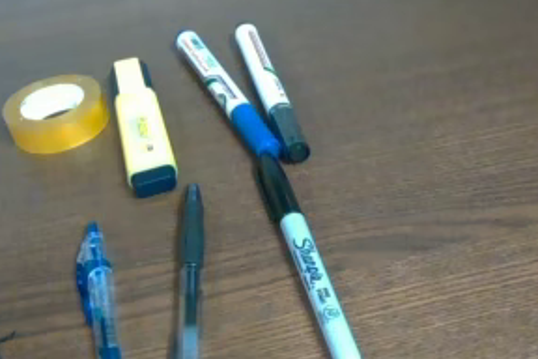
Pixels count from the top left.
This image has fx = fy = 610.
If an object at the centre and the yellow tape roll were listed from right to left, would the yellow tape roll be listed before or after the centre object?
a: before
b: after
b
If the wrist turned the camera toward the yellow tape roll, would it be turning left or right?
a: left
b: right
a
